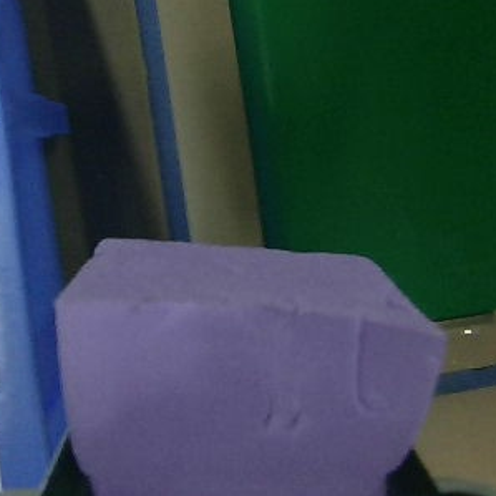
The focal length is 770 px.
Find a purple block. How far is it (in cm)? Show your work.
Position in the image: (251, 385)
Opposite edges: (67, 403), (428, 403)
Size in pixels = 428 - 67 = 361 px
Real size ≈ 6.5 cm
Distance = focal length · real size / size in pixels = 770 · 6.5 / 361 = 13.9 cm
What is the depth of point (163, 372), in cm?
13.6
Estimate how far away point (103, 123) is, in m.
0.351
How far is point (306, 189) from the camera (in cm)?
28.1
